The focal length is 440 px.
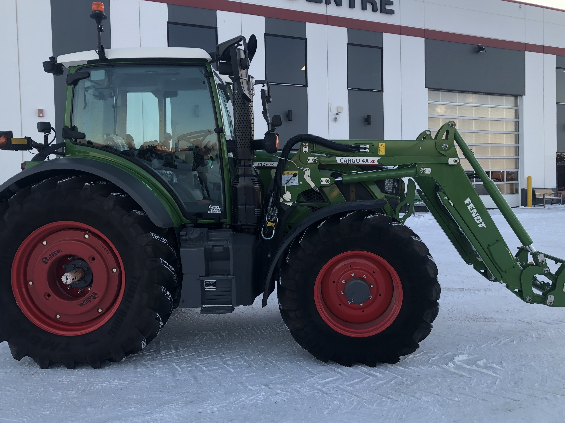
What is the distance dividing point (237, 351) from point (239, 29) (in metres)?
11.0

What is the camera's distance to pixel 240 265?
335 centimetres

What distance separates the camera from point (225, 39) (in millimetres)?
12373

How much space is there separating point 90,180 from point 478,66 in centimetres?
1627

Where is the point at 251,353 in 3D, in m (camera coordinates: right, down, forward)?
(-0.24, 1.10, 3.41)

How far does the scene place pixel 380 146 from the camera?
3.70 metres

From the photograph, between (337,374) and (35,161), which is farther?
(35,161)

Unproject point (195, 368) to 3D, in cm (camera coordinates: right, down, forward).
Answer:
(-62, 112, 314)

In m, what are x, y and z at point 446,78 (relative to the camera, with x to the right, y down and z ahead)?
(5.77, -4.70, 15.49)

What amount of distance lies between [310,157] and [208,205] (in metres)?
0.93

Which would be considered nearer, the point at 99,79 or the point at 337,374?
the point at 337,374

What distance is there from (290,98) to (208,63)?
9857 millimetres

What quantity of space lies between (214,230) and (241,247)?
33 centimetres

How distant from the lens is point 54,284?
10.9 feet

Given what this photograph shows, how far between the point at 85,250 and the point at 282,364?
1678 mm

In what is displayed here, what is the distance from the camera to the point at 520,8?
16772 mm

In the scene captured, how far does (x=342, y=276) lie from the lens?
325cm

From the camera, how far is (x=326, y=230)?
3.18 metres

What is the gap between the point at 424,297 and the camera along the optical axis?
311cm

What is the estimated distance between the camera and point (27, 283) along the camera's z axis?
3.31 meters
